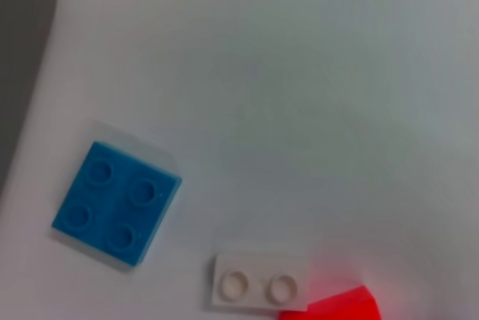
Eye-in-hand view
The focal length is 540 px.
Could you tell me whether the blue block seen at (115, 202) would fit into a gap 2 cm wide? nope
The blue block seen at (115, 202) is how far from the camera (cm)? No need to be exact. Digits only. 18
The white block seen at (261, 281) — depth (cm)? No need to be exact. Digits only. 18
